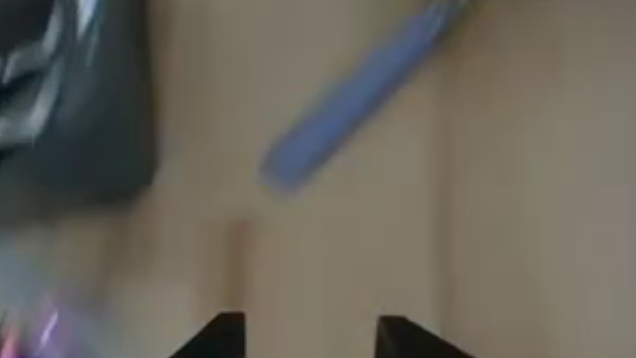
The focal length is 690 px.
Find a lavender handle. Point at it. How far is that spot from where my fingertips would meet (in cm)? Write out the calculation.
Where the fingertips would meet: pixel (321, 355), depth ≈ 11.0 cm
Lavender handle: pixel (360, 96), depth ≈ 26.3 cm
Ahead = object depth − fingertip depth = 26.3 − 11.0 = 15.3 cm
Right of the fingertips ≈ 2.9 cm
Down from the fingertips ≈ -7.2 cm
Distance = √(ahead² + right² + down²) = √(15.3² + 2.9² + (-7.2)²) = 17.2 cm
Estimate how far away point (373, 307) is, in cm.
25.1
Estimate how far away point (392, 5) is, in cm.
27.3
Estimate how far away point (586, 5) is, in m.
0.248
